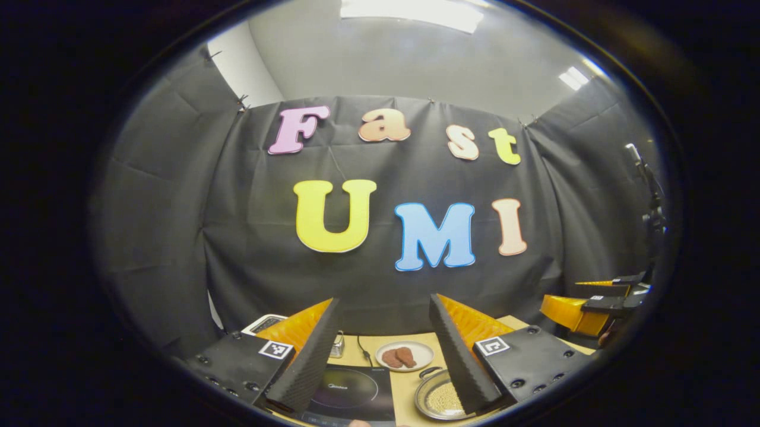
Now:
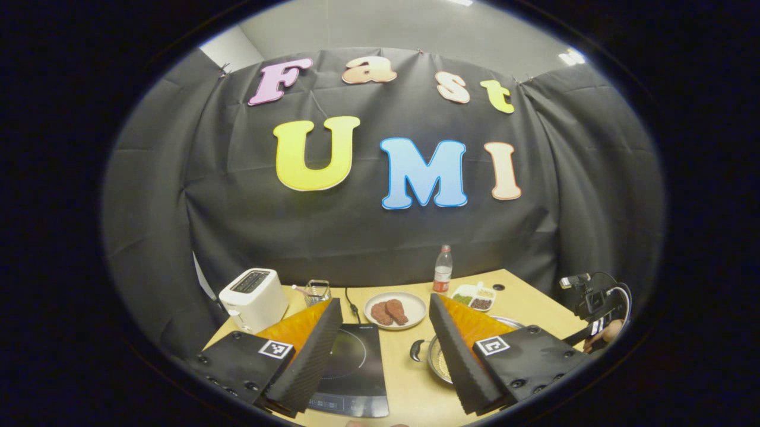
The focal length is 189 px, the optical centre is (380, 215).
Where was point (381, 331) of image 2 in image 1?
[391, 372]
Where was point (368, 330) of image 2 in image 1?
[380, 371]
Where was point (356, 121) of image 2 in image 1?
[373, 185]
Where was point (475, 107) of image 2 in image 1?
[483, 162]
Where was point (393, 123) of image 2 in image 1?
[407, 185]
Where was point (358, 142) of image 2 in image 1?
[375, 207]
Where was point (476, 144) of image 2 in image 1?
[484, 202]
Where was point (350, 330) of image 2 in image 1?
[362, 371]
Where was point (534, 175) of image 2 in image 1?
[539, 225]
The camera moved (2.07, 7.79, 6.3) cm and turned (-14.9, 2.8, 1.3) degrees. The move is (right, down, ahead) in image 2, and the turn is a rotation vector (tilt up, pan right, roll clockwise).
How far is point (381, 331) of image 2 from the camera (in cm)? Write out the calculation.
Match in image 1: (391, 372)
Lens distortion: too large to triangulate
Estimated depth ≈ 47.4 cm
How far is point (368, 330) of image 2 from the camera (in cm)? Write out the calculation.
Match in image 1: (380, 371)
Lens distortion: too large to triangulate
Estimated depth ≈ 42.7 cm
